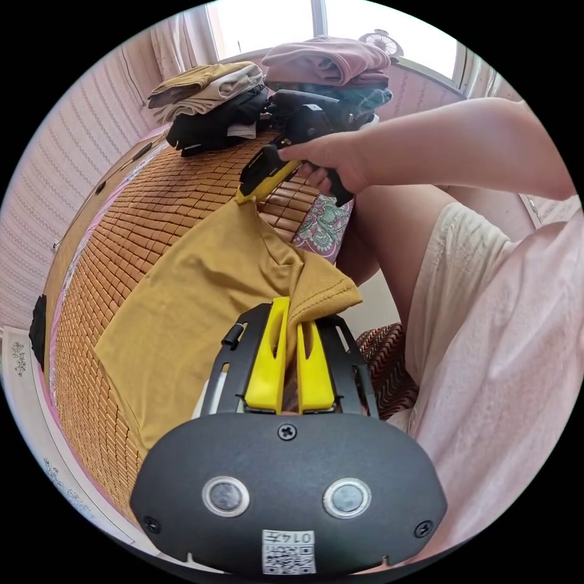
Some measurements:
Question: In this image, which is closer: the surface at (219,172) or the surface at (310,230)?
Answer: the surface at (310,230)

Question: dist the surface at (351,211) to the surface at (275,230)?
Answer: 8.8in

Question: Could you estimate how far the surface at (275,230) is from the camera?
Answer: 10.8in

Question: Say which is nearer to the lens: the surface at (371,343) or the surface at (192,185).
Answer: the surface at (192,185)

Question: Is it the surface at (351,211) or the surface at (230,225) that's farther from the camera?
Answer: the surface at (351,211)

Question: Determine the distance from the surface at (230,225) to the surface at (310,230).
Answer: 5.7in

